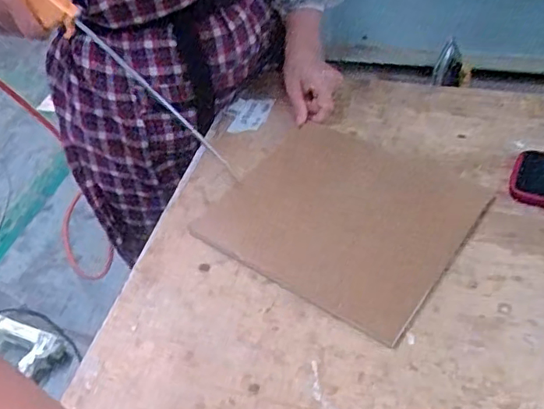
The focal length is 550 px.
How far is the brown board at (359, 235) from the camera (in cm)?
60.3
